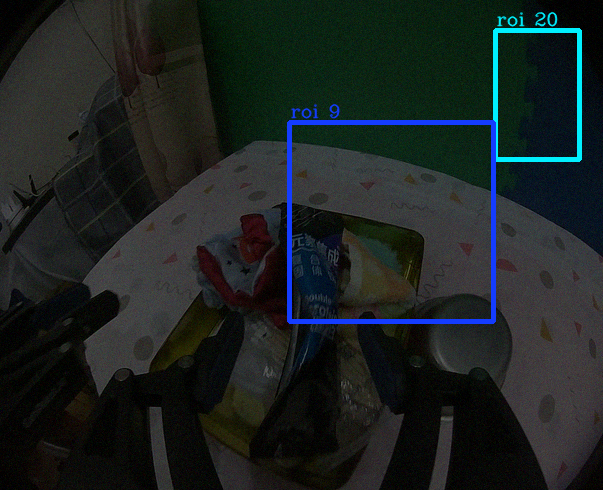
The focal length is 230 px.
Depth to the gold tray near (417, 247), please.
8.2 in
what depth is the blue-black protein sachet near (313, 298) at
4.5 in
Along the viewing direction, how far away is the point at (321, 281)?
4.8 in
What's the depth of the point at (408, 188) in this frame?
13.4 in
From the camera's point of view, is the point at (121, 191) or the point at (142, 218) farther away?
The point at (142, 218)
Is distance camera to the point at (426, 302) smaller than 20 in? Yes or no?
Yes
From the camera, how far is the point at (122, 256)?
13.3 in
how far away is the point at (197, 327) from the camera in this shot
7.7 in
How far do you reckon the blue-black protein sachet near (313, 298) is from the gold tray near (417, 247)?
5.7 in
